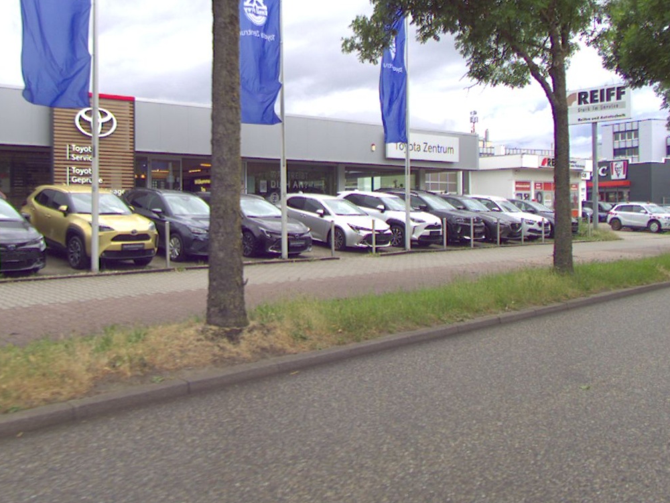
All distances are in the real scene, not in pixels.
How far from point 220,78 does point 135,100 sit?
531 inches

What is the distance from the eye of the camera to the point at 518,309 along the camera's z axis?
31.3ft

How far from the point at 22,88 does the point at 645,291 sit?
1135cm

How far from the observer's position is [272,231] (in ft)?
53.2

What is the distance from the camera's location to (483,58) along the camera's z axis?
13.6m

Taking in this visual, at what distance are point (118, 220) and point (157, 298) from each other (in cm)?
396

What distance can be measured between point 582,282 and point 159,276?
7.15 meters

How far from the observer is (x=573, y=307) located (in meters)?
10.4

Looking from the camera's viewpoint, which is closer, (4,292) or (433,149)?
(4,292)

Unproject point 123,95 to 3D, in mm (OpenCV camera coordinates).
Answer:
(-6100, -4333, 18406)

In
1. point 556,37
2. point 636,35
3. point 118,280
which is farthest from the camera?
point 636,35

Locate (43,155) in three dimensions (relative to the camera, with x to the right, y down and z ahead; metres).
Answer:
(-9.24, -2.92, 19.93)

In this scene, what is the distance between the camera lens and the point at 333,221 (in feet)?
62.8

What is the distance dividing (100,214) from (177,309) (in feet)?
17.3

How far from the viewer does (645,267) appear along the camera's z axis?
14.0 metres

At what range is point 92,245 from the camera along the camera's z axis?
39.3 feet

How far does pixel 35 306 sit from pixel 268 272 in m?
5.39

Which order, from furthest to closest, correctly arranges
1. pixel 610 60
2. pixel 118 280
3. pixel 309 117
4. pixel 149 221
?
pixel 309 117 > pixel 610 60 > pixel 149 221 > pixel 118 280

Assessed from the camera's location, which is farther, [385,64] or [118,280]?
[385,64]

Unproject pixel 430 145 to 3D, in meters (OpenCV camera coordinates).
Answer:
(3.81, -4.18, 27.91)

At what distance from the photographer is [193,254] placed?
15.8 m

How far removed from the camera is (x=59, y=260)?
534 inches
